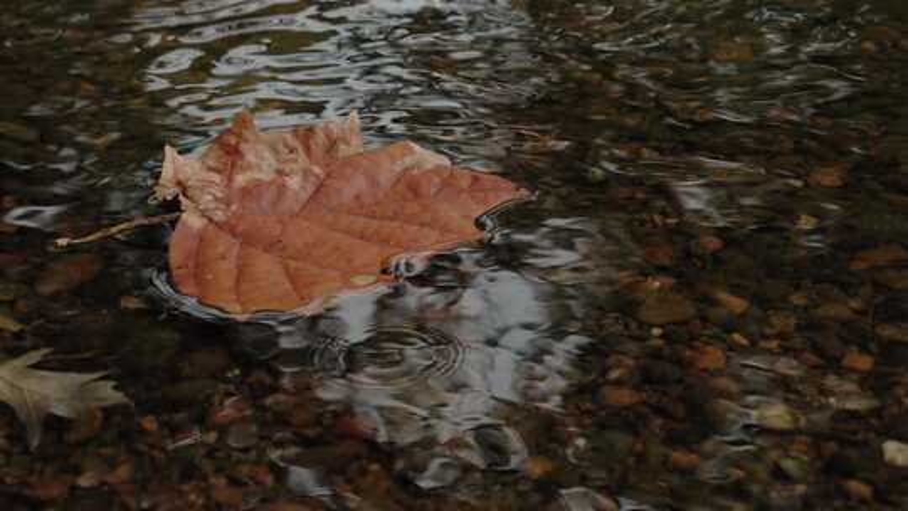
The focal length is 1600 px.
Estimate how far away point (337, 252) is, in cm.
64.3
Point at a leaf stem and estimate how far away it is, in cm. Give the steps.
Pixel: (115, 231)
Endpoints: (54, 246), (179, 214)
Apparent size = √((179 − 54)² + (246 − 214)²) = 129 px
Physical size ≈ 5.4 cm
Distance from the camera = focal length × physical size / apparent size = 1600 × 5.4 / 129 = 67.0 cm
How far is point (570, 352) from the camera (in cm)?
60.5
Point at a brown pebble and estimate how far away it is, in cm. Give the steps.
Pixel: (666, 308)
Endpoints: (638, 310), (695, 308)
Apparent size = √((695 − 638)² + (310 − 308)²) = 57 px
Physical size ≈ 2.2 cm
Distance from the camera = focal length × physical size / apparent size = 1600 × 2.2 / 57 = 61.8 cm
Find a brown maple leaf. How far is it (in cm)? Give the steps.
Pixel: (313, 212)
Endpoints: (175, 232), (522, 192)
Apparent size = √((522 − 175)² + (232 − 192)²) = 349 px
Physical size ≈ 14.6 cm
Distance from the camera = focal length × physical size / apparent size = 1600 × 14.6 / 349 = 66.9 cm
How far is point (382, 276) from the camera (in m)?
0.64
